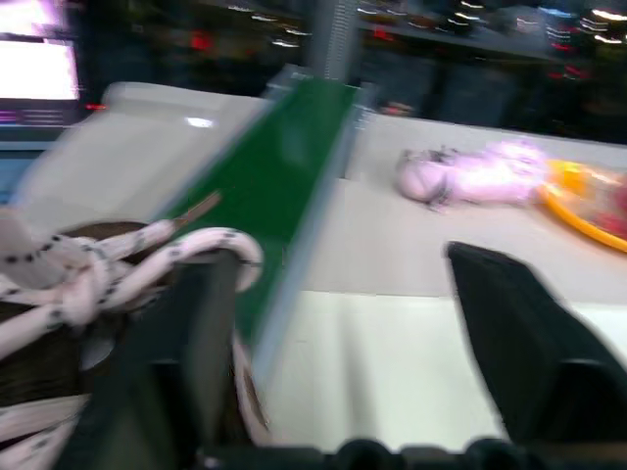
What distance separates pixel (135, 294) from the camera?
Approximately 8.5 cm
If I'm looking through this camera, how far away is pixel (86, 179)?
Approximately 32.2 cm
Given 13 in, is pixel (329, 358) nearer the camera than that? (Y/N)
Y
